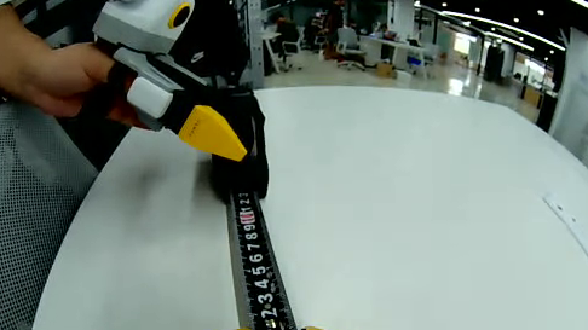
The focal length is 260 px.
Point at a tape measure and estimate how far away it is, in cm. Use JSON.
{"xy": [260, 295], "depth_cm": 12.4}
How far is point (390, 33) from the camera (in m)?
4.003
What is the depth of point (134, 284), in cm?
15.7
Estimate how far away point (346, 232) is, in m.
0.193
